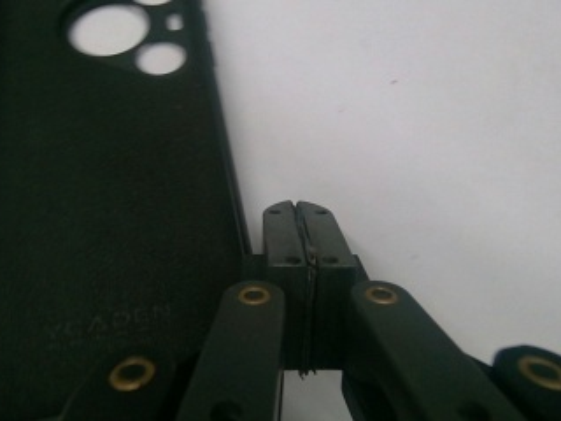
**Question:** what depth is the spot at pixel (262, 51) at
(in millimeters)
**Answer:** Estimated at 147mm.

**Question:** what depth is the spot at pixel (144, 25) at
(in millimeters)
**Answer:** Estimated at 147mm.

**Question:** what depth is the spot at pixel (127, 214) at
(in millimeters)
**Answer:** Estimated at 101mm.

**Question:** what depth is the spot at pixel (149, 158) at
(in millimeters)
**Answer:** Estimated at 110mm.

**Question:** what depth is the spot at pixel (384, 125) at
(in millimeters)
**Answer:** Estimated at 138mm.

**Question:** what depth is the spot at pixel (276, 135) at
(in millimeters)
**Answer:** Estimated at 132mm.

